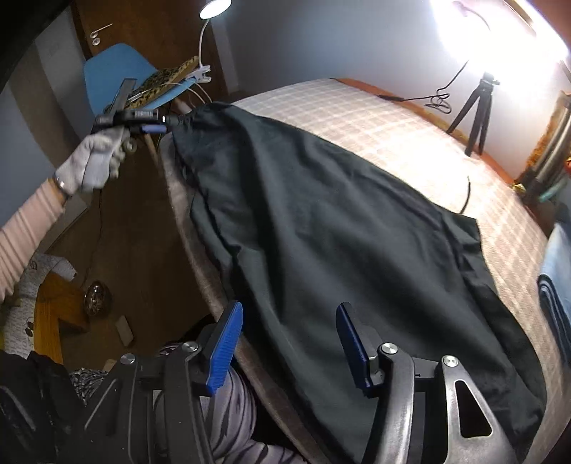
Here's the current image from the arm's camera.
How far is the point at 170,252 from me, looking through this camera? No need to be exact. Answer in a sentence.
The point at 170,252 sits about 695 mm away.

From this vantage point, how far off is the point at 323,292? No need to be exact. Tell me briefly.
Maybe 199 mm.

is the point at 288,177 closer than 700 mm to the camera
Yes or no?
Yes

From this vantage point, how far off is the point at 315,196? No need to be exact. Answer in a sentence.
The depth is 265 mm.

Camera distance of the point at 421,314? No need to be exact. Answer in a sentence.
It's 169 mm away.

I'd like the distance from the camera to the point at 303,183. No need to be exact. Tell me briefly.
Estimated at 277 mm.

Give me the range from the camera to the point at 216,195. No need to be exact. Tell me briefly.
About 283 mm from the camera.

